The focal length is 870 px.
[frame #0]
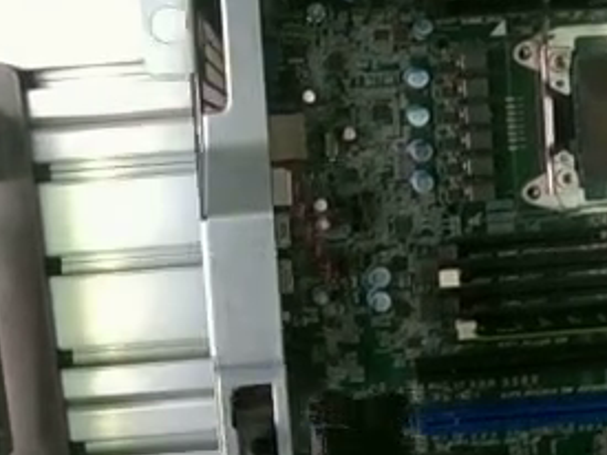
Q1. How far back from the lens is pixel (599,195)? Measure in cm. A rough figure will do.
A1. About 35 cm.

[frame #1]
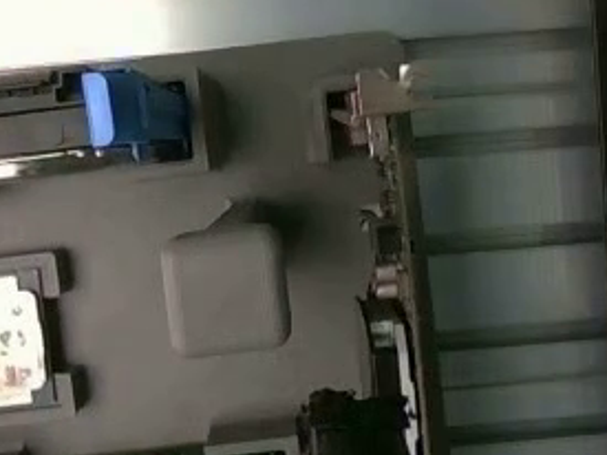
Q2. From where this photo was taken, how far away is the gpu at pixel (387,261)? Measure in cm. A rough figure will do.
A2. 28 cm, roughly.

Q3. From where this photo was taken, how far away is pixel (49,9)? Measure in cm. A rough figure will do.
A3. Maybe 35 cm.

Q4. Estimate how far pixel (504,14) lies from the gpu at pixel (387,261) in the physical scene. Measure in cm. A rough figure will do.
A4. 13 cm

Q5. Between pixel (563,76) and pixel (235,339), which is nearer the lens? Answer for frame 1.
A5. Pixel (235,339), it seems.

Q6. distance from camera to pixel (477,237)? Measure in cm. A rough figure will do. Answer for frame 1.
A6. About 36 cm from the camera.

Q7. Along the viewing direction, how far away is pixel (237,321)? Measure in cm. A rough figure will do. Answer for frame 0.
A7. Approximately 20 cm.

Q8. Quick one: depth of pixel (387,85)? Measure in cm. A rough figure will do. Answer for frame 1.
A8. Somewhere near 22 cm.

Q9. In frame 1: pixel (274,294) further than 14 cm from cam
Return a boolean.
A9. True

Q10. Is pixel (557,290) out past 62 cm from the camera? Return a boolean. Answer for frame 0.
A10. False

